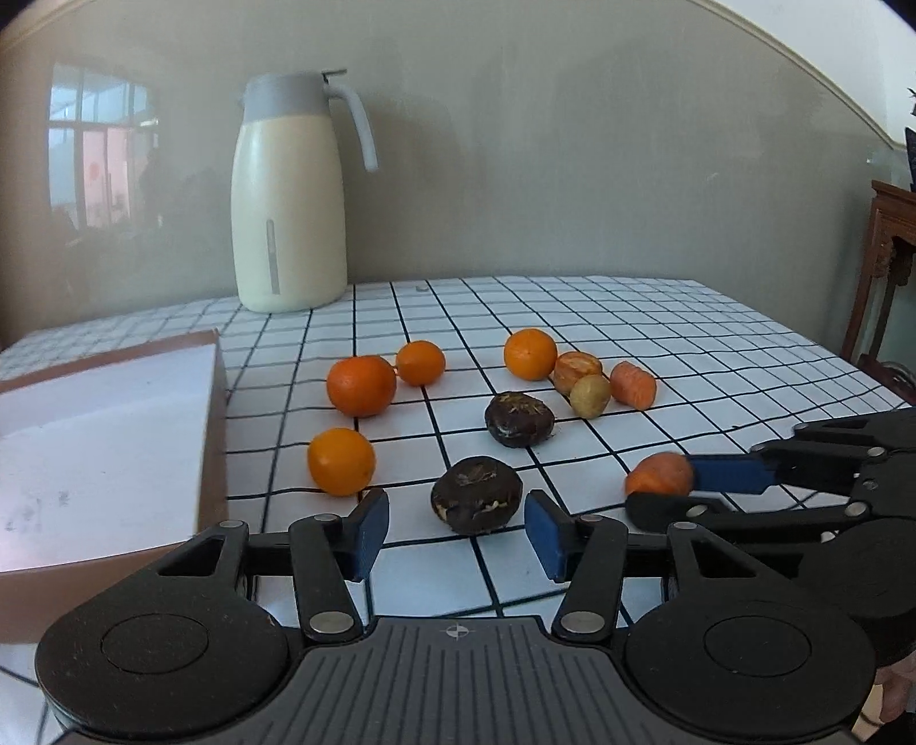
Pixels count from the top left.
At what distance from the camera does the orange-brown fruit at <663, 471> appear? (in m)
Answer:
Approximately 0.180 m.
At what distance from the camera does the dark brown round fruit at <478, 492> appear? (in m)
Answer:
Approximately 0.175 m.
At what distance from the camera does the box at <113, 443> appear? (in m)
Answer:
Approximately 0.215 m.
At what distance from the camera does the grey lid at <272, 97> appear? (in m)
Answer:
Approximately 0.334 m.
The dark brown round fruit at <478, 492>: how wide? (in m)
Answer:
Approximately 0.037 m.
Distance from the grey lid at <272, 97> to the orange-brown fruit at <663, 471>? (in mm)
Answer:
Approximately 475 mm.
